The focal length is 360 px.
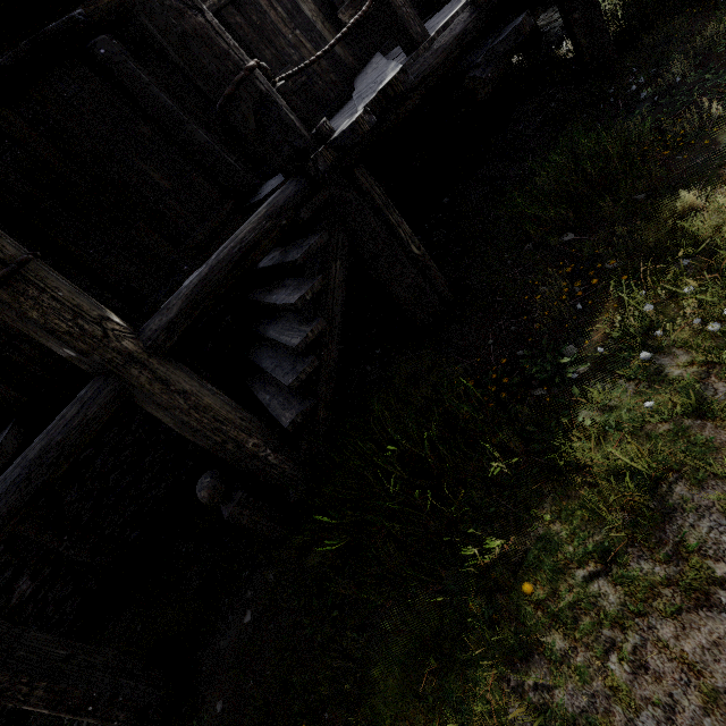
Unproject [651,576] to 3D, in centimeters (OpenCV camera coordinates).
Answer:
(133, 98, 167)

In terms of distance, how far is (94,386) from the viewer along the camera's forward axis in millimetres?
2717

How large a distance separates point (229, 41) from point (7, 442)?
404 cm

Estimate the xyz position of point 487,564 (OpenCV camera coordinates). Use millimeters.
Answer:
(738, 1196, 2156)

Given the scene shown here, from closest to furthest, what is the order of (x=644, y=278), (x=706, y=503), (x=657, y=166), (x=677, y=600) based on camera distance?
(x=677, y=600) < (x=706, y=503) < (x=644, y=278) < (x=657, y=166)

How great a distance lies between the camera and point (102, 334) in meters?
2.63

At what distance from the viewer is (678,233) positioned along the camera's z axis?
8.79 feet

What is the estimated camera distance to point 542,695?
1678 mm

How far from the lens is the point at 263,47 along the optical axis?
4977mm

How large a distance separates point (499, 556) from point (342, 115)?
15.8 ft

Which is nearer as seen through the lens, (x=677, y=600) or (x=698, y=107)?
(x=677, y=600)

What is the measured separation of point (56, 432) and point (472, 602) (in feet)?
9.92

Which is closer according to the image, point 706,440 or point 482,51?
point 706,440

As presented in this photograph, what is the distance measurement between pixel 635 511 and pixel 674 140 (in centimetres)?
370

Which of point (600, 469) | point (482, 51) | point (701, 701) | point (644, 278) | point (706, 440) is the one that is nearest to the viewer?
point (701, 701)

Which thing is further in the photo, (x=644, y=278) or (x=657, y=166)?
(x=657, y=166)

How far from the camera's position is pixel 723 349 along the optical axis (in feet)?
6.84

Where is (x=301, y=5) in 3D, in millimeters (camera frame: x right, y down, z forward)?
(-882, -5103, 5176)

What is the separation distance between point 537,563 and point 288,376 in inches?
95.2

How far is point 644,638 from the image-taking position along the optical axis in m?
1.55

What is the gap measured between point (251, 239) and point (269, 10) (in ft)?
14.1

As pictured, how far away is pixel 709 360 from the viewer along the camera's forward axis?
2.10 metres

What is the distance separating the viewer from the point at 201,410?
3016mm
